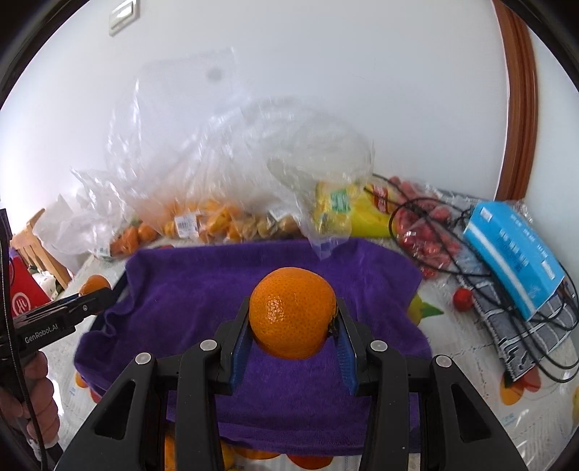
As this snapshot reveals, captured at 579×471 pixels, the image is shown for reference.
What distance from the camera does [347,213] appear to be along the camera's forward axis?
0.282 meters

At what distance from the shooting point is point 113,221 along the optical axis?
23.3cm

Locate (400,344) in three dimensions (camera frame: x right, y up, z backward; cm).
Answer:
(8.0, -7.3, -14.3)

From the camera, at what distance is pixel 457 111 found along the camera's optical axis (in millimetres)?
272

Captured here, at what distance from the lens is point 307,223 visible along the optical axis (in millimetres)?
233

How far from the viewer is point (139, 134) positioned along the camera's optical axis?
184mm

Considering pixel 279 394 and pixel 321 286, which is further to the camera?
pixel 279 394

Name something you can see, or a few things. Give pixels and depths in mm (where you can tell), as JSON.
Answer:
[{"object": "bag", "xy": [427, 232], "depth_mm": 243}, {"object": "yellow packet", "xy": [344, 210], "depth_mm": 283}, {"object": "blue tissue pack", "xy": [514, 254]}, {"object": "small red fruit", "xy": [462, 299], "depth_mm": 183}]

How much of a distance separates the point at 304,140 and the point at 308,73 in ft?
0.554

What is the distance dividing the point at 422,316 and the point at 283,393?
0.153m

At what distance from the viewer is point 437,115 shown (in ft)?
0.944

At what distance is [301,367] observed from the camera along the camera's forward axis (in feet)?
0.565

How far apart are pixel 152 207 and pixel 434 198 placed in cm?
41.8

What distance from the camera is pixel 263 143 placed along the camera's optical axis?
0.228 metres

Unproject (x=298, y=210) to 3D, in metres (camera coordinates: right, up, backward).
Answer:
(0.005, 0.038, -0.233)

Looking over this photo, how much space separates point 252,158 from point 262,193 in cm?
7.0

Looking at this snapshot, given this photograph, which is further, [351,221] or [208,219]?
[208,219]

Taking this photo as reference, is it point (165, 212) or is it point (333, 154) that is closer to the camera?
point (333, 154)
